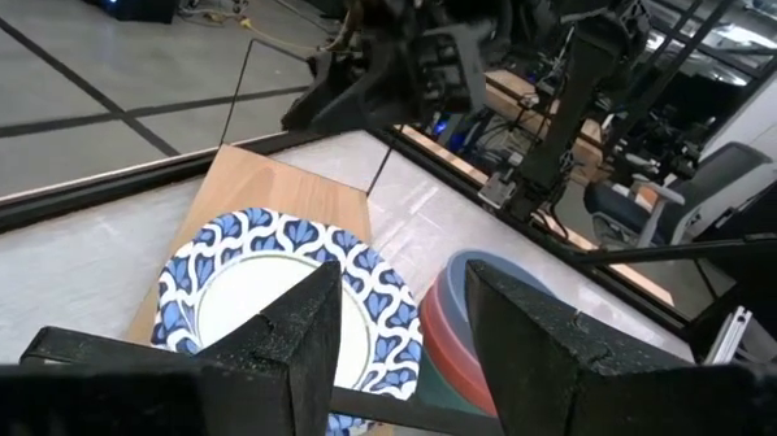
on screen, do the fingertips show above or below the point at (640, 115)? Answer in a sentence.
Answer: In the 2D image, the fingertips are below the point at (640, 115).
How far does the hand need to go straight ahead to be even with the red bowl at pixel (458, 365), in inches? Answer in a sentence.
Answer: The approach depth from the fingertips to the red bowl at pixel (458, 365) is about 6.4 in.
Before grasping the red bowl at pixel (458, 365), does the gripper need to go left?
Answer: Nope
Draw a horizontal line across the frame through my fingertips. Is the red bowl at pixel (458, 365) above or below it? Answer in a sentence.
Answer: The red bowl at pixel (458, 365) appears below the fingertips in the frame.
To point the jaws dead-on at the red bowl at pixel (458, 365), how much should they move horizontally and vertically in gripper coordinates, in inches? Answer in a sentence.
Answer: Aligning the claw with the red bowl at pixel (458, 365) in the gripper's frame takes 2.3 in right and 6.5 in down.
